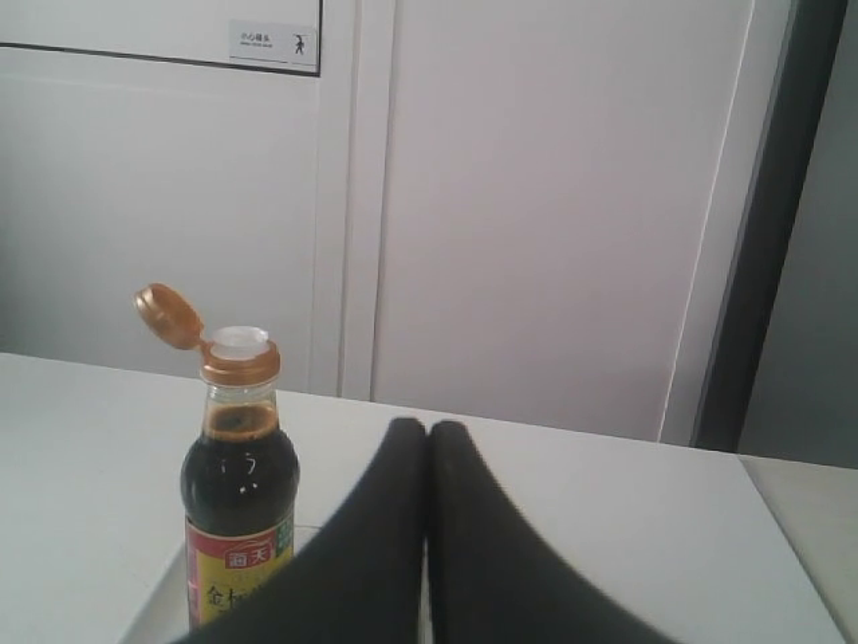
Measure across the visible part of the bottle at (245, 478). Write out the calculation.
Real size ≈ 6.5 cm
Edge pixels: (180, 478), (299, 478)
Apparent size = 299 − 180 = 119 px
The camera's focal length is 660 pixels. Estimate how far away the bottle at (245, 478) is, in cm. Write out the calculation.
Distance from the camera = focal length × real size / apparent size = 660 × 6.5 / 119 = 36.1 cm
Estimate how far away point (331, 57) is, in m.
1.153
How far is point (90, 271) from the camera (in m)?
1.340
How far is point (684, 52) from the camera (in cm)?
107.1
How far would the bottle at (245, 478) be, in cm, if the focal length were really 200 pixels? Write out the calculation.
Distance from the camera = focal length × real size / apparent size = 200 × 6.5 / 119 = 10.9 cm
